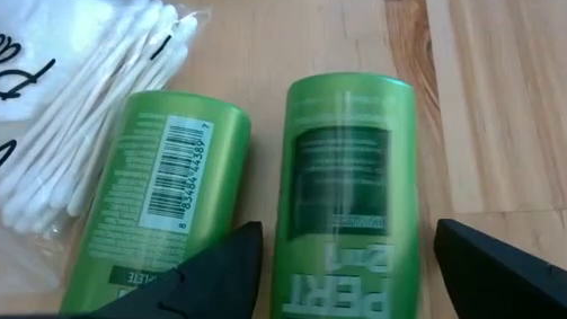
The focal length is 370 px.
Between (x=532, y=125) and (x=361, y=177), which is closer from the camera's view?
(x=361, y=177)

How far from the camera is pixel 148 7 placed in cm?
12.5

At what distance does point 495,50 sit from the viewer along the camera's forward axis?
121 mm

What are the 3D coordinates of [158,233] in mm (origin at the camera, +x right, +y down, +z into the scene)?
(-31, 19, 96)

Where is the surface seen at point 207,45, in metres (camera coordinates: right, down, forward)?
(-0.027, -0.042, 0.141)

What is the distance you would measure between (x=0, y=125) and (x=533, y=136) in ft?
0.54

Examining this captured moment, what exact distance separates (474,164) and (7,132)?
0.14m

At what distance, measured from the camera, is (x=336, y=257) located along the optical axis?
0.278 feet

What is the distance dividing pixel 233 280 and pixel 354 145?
0.04 metres

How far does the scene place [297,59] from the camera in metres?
0.13

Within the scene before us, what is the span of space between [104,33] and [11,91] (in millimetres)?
32

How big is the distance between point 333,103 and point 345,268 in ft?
0.14

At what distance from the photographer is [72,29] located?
12.1cm

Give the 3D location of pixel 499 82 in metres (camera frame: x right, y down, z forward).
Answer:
(0.073, -0.026, 0.117)

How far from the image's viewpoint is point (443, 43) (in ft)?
0.41

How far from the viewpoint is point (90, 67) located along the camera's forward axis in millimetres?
119

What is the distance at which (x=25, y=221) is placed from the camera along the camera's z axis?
0.380 ft

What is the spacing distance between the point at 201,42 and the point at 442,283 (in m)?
0.12

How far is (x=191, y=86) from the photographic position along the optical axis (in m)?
0.14

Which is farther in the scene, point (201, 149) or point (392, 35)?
point (392, 35)
